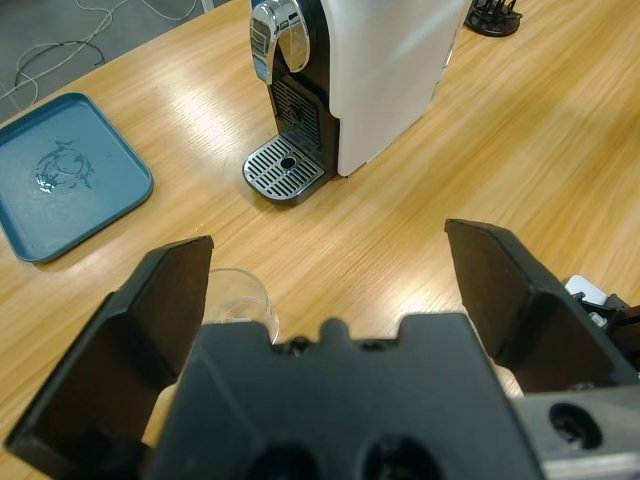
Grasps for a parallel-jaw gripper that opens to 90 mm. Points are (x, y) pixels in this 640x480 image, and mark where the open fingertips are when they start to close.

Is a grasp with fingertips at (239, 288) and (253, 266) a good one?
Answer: Yes

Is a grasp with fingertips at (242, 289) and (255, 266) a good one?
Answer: Yes

